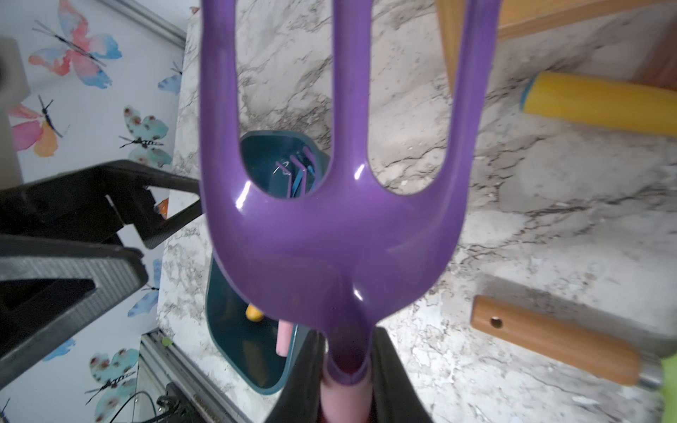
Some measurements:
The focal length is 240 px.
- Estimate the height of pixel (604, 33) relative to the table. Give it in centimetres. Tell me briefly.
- Its height is 0.0 cm.
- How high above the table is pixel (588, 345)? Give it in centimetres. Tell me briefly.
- It's 2.1 cm up.
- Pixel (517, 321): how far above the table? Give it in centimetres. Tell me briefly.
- It's 2.3 cm up.
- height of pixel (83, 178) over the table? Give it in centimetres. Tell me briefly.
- Its height is 19.7 cm.
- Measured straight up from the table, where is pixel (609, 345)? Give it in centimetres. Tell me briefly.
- It's 1.8 cm up.
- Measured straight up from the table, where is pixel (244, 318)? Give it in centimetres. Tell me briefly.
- Its height is 2.3 cm.
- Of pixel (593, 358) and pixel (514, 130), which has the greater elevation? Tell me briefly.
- Pixel (593, 358) is higher.
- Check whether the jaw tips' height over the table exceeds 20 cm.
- No.
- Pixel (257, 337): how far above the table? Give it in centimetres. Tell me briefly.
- It's 2.2 cm up.
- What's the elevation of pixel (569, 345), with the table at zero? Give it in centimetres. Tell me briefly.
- Its height is 2.2 cm.
